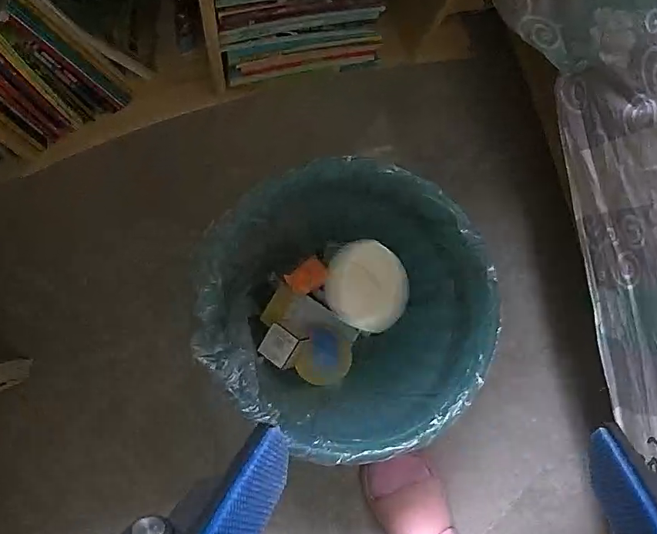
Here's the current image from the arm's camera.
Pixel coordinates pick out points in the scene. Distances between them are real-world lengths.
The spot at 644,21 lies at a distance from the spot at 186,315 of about 0.63 meters.
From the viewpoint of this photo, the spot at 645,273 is 0.42 meters away.
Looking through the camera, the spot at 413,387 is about 0.46 meters away.
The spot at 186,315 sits 0.61 meters from the camera.
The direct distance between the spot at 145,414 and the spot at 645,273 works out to 0.64 meters.
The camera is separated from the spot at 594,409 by 0.63 meters.
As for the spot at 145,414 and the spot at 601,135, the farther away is the spot at 145,414.
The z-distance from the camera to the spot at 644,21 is 0.33 meters.
